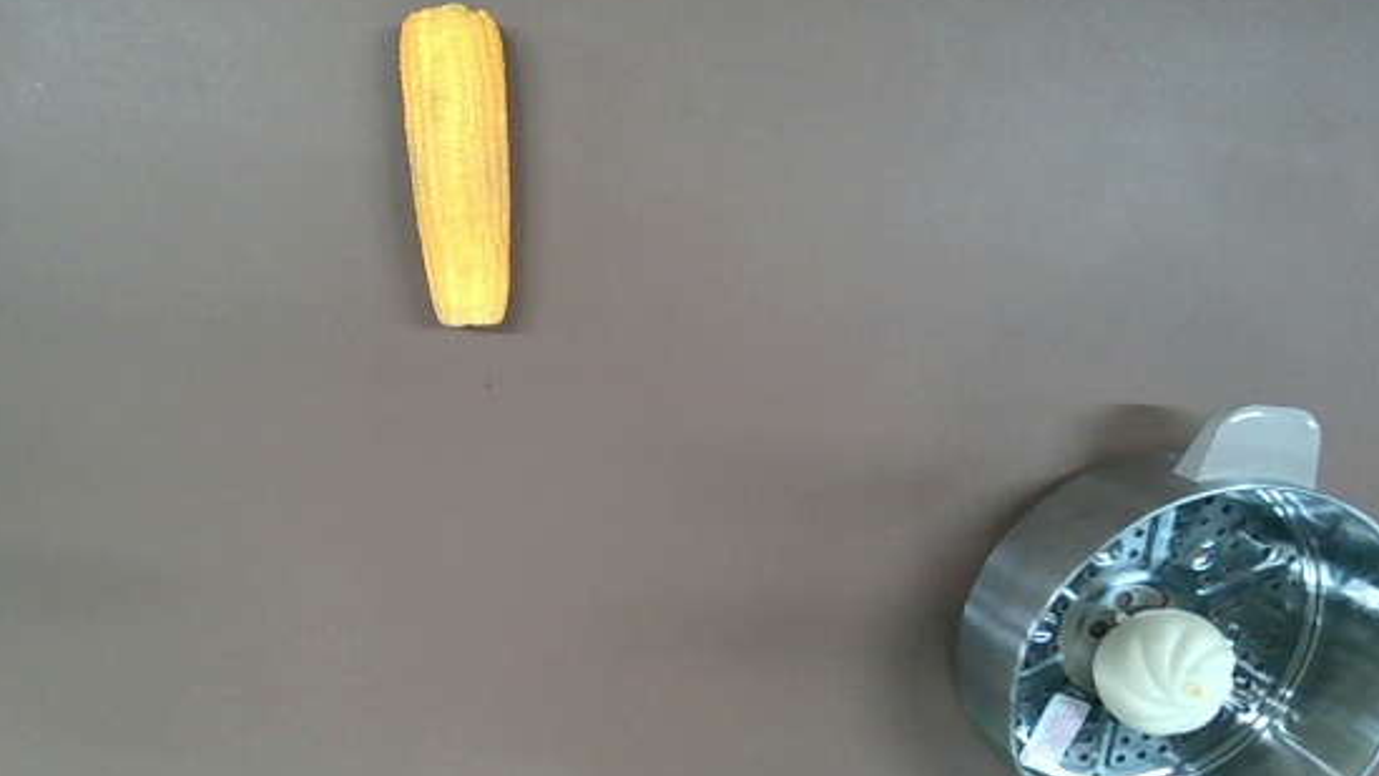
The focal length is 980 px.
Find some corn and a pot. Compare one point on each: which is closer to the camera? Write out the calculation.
Corn: pixel (450, 51), depth ≈ 46.3 cm
Pot: pixel (1222, 531), depth ≈ 59.6 cm
Comparison: 46.3 < 59.6
Answer: corn
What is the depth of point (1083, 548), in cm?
52.6
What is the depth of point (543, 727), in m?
0.622
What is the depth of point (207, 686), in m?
0.603
